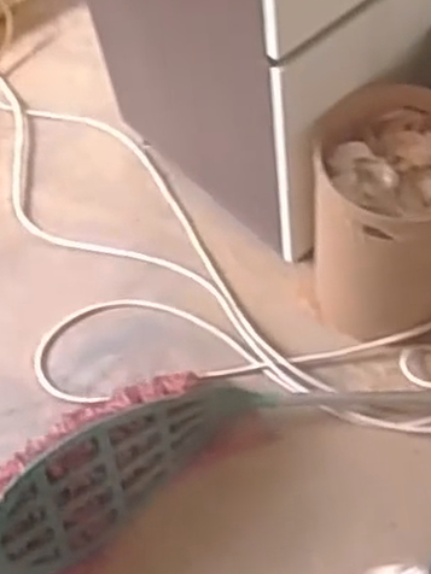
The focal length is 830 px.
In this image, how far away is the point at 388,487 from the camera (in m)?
1.436

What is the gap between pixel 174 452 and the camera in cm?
145.0

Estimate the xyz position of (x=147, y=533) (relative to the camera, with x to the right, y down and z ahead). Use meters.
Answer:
(-0.110, 0.417, 1.420)

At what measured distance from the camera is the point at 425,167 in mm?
1377

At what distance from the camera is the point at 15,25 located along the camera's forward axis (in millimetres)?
2098

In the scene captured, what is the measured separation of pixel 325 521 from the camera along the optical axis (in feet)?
4.624

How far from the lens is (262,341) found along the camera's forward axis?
161.0 centimetres

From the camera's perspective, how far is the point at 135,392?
4.480 feet

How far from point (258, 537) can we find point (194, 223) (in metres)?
0.684

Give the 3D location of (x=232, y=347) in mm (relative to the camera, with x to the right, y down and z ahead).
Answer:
(36, 118, 1616)

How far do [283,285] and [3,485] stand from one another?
2.196 feet

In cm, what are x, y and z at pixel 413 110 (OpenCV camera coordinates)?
(34.5, -30.8, 140.7)

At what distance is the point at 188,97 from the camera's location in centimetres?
167.3

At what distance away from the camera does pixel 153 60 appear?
1.665 m
